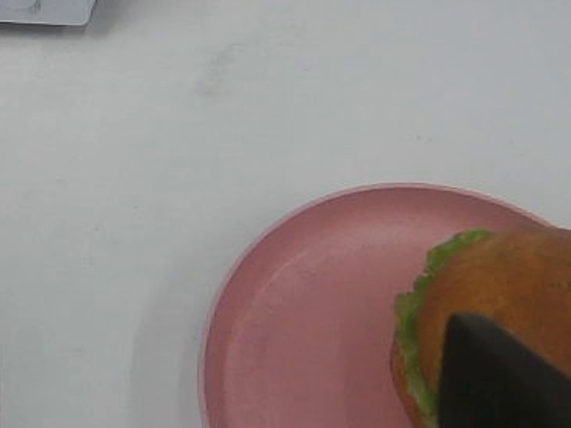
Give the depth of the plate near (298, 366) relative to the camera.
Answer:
37.5 cm
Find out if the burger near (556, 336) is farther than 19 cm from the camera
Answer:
Yes
